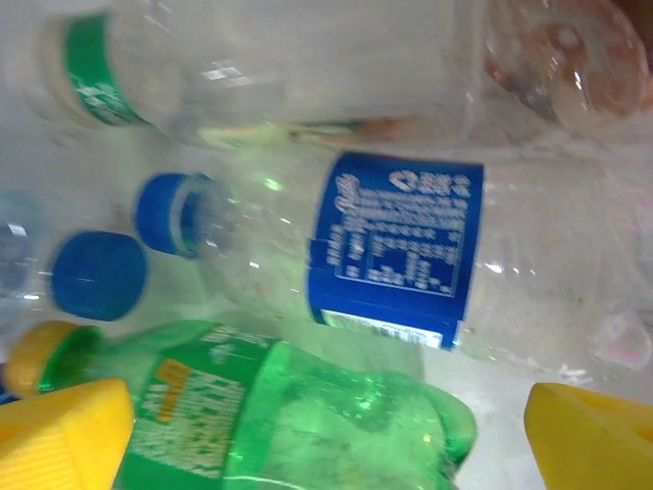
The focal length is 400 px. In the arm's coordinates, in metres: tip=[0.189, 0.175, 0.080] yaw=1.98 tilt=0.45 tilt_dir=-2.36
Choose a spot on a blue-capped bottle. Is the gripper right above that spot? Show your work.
Blue-capped bottle: at (398, 246)
Going straight down, the gripper lands at: (359, 336)
Gap right in the picture ≈ 0.016 m
Gap up in the picture ≈ 0.036 m
Picture right, in the arm's axes = (cos(yaw), sin(yaw)) = (cos(1.98), sin(1.98)) = (-0.398, 0.917)
Picture up, in the arm's axes = (-sin(yaw), cos(yaw)) = (-0.917, -0.398)
Move = gap right × picture right + gap up × picture up = 0.016 × (-0.398, 0.917) + 0.036 × (-0.917, -0.398) = (-0.039, 0.000) m
Target = tip + move = (0.189, 0.175) + (-0.039, 0.000) = (0.150, 0.175) m
Distance to move = √((-0.039)² + 0.000²) = 0.039 m
Lined up (within 0.02 m)? 0.039 ≥ 0.02, so no
